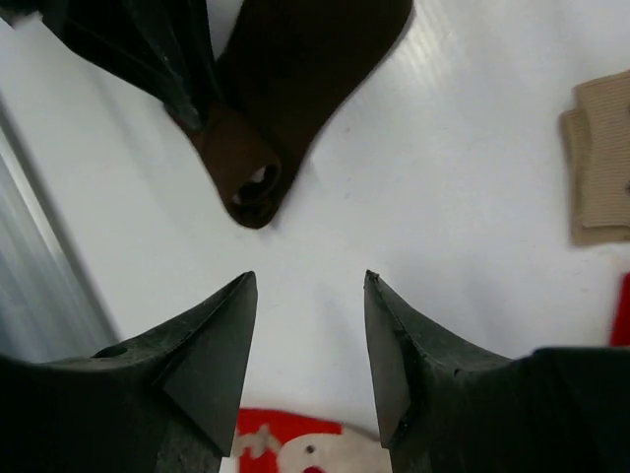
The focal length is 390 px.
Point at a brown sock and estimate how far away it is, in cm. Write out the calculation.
Location: (296, 56)
Opposite edges: (229, 44), (330, 115)
Size in pixels = √((330 − 229)² + (115 − 44)²) = 123 px
Physical size ≈ 8.0 cm
Depth = focal length × physical size / size in pixels = 390 × 8.0 / 123 = 25.4 cm
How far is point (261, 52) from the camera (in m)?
0.238
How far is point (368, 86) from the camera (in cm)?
22.6
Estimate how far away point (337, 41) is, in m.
0.225
